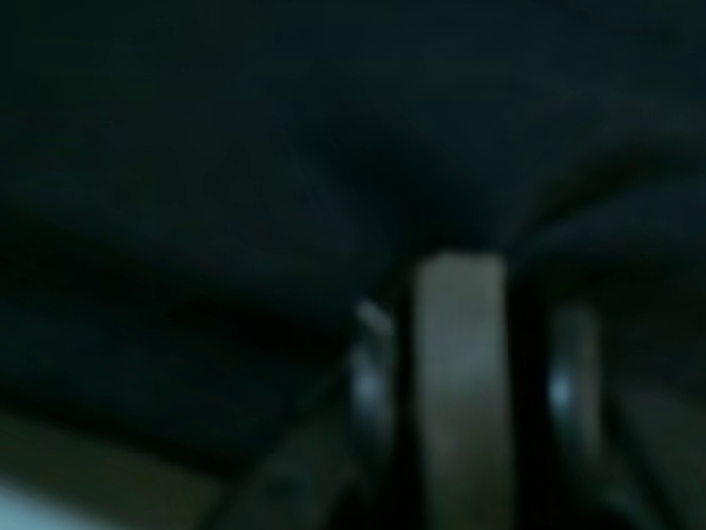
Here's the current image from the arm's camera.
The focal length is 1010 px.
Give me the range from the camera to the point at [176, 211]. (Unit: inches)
5.7 inches
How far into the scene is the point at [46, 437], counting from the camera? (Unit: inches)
6.3 inches
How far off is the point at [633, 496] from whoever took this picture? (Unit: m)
0.082 metres
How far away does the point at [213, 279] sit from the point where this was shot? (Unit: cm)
14.3 centimetres
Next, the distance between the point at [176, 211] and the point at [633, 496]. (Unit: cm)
8.2 centimetres
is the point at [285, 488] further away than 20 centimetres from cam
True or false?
false
